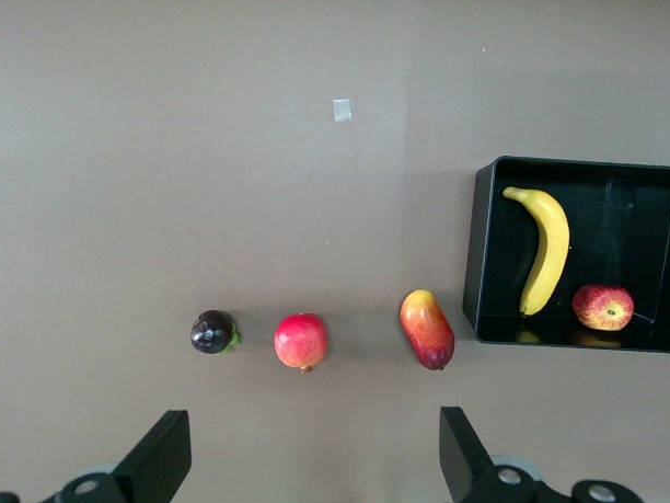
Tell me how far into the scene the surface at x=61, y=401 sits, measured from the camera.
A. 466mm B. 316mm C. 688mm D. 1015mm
C
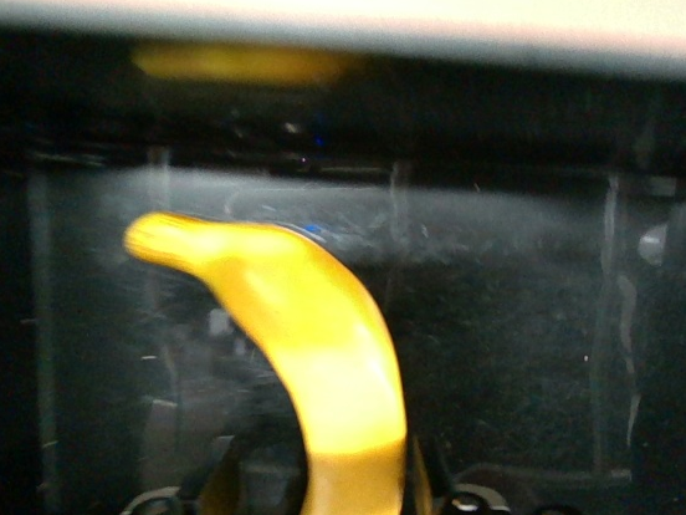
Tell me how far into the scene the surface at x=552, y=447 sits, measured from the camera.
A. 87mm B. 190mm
B
